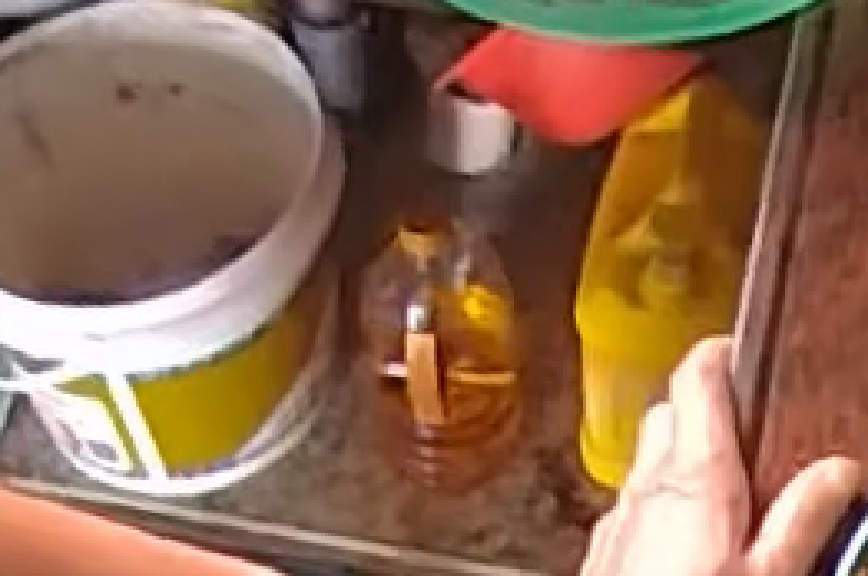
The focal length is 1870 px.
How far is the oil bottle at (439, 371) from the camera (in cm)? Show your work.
Opposite edges: (431, 219), (451, 491)
Physical size ≈ 19.4 cm
Size in pixels = √((451 − 431)² + (491 − 219)²) = 273 px
Depth = focal length × physical size / size in pixels = 1870 × 19.4 / 273 = 132.9 cm
